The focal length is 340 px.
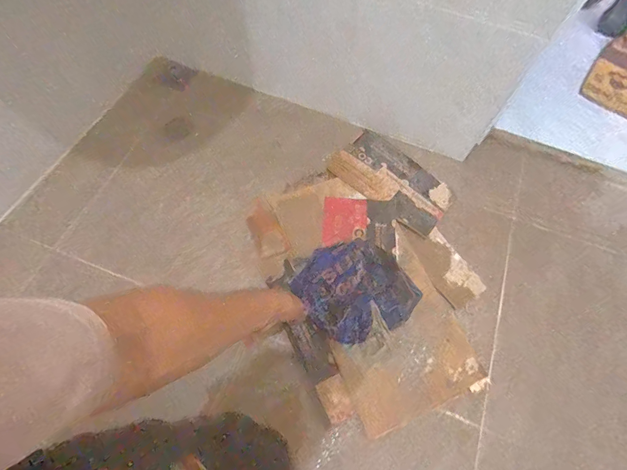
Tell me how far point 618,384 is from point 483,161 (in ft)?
1.897

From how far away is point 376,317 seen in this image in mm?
688

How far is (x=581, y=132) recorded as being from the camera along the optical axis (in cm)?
95.6

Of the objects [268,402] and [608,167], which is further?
[608,167]

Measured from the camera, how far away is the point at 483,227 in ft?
2.837

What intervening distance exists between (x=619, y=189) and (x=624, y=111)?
268 millimetres

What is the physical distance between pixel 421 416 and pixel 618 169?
2.741ft

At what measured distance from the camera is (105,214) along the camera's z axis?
0.856 meters

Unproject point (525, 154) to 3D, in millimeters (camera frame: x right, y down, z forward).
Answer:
(567, -215, 916)

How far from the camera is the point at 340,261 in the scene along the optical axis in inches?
27.68

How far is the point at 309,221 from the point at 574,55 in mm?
1003

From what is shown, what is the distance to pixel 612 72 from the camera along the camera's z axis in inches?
40.79

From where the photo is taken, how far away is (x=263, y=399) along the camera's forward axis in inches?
26.43

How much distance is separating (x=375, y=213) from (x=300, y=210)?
182mm

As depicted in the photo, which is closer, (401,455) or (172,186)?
(401,455)

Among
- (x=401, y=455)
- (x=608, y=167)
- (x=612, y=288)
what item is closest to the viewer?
(x=401, y=455)

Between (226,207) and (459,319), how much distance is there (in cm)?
60.1

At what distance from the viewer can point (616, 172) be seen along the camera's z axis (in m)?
0.906

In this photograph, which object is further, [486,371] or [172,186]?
[172,186]

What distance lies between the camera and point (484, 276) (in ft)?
2.619

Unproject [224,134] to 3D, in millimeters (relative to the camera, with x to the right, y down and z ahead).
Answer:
(-242, -273, 929)

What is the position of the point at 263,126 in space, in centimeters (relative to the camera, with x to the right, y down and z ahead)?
(-13.2, -29.0, 91.6)

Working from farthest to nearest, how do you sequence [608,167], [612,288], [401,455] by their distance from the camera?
[608,167]
[612,288]
[401,455]
